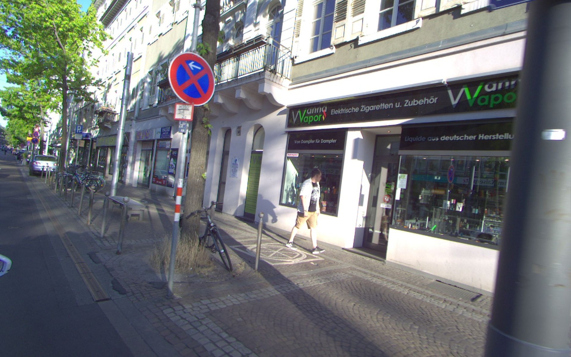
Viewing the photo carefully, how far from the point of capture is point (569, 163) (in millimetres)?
1553

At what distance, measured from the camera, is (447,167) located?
11.7m

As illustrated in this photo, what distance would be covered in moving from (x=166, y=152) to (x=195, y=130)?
1270 centimetres

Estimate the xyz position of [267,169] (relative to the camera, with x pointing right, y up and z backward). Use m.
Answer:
(-0.64, 0.54, -9.74)

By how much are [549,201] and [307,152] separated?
22.9 ft

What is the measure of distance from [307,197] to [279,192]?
265cm

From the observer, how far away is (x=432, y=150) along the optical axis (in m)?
5.92

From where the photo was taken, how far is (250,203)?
35.1 ft

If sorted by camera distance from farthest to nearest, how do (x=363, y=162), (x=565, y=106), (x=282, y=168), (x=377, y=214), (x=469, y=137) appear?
1. (x=282, y=168)
2. (x=377, y=214)
3. (x=363, y=162)
4. (x=469, y=137)
5. (x=565, y=106)

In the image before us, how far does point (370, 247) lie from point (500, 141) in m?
3.72

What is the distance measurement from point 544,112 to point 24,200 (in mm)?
13254

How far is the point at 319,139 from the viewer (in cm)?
812

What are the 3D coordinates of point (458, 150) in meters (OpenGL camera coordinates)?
(3.28, 0.67, -5.60)

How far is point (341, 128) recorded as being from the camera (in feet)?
24.8

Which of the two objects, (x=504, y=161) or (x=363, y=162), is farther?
(x=363, y=162)

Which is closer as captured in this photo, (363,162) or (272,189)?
(363,162)

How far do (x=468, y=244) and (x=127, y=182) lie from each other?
69.3 ft

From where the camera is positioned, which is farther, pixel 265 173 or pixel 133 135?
pixel 133 135

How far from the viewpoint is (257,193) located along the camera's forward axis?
34.4 ft

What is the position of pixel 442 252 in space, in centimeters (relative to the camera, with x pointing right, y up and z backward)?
(301, -123, -566)

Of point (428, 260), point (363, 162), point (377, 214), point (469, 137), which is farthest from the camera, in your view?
point (377, 214)

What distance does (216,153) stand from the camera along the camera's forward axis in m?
12.2

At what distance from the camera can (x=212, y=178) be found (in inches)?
481
